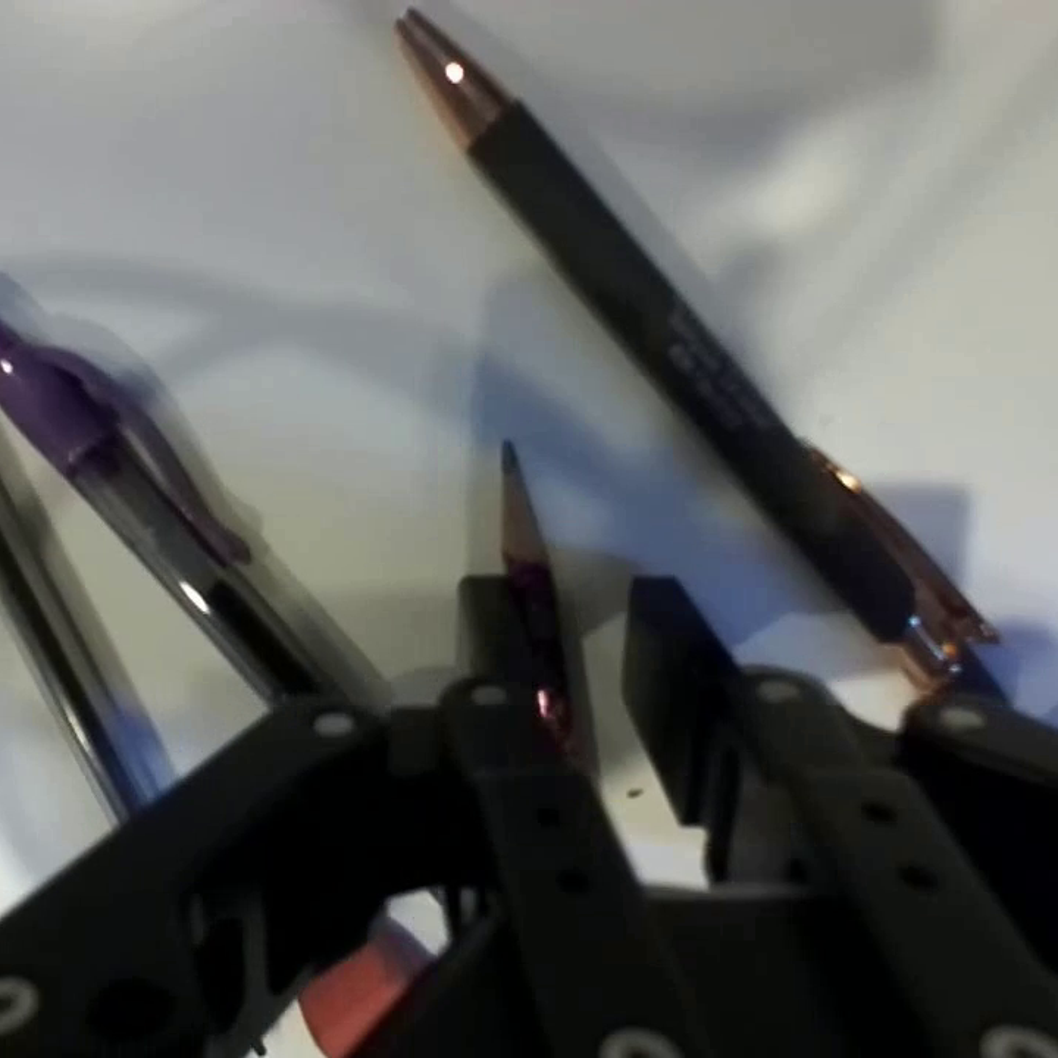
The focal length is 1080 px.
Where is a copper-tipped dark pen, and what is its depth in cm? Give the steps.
Location: (886, 578)
Endpoints: (650, 378), (707, 328)
Size in the image = sqrt((707 - 650)**2 + (378 - 328)**2) = 76 px
Physical size ~ 1.1 cm
Depth = focal length * physical size / size in the image = 1080 * 1.1 / 76 = 15.6 cm
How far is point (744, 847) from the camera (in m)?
0.12
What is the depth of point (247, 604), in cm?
16.7
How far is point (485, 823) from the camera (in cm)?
9.6
